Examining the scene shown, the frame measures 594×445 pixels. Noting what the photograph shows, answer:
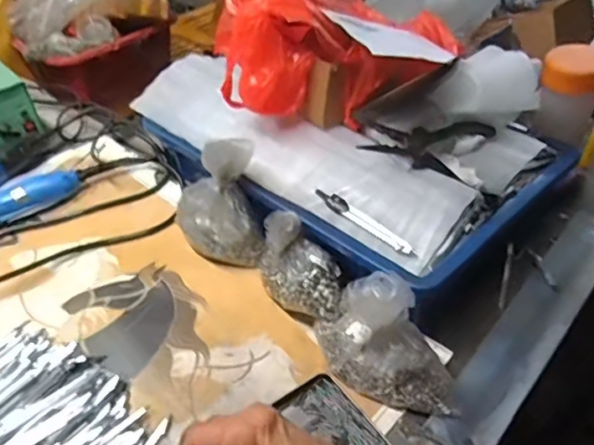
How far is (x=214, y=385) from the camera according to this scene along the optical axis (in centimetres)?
47.6

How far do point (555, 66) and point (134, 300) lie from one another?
1.709 feet

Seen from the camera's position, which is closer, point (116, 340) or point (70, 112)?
point (116, 340)

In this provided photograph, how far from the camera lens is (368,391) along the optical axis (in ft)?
1.49

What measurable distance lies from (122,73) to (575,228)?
881 mm

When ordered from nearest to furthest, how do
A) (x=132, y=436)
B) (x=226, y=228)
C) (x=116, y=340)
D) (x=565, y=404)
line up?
(x=132, y=436) → (x=116, y=340) → (x=226, y=228) → (x=565, y=404)

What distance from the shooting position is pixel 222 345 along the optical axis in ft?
1.67

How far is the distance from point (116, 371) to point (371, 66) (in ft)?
1.23

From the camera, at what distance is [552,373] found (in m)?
1.33

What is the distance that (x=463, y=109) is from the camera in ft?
1.80

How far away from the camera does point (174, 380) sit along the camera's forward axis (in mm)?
480

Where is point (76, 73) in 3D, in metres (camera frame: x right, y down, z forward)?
(-0.405, -0.275, 1.018)

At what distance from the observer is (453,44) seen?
625mm

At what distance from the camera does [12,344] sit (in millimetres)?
509

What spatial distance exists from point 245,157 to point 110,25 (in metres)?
0.66

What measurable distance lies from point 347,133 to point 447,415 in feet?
0.96

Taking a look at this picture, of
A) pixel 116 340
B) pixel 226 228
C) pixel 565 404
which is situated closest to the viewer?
pixel 116 340

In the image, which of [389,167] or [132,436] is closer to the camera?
[132,436]

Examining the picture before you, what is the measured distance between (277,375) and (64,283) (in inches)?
9.91

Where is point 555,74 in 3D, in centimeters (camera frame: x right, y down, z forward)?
(29.1, -16.8, 61.6)

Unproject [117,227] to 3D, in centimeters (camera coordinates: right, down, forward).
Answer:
(-20.6, 0.6, 63.6)

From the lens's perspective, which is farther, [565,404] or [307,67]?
[565,404]

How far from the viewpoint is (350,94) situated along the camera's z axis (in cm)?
56.8
